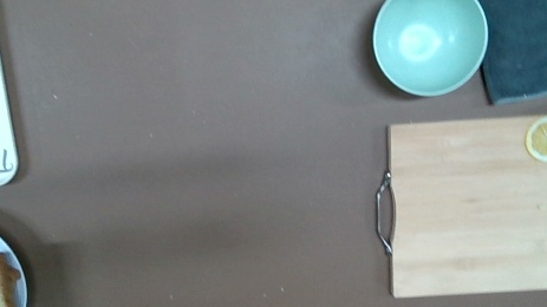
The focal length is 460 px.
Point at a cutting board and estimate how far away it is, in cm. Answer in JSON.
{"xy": [483, 211], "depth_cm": 60.5}
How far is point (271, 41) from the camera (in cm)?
58.4
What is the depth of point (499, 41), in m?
0.576
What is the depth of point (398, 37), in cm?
57.0
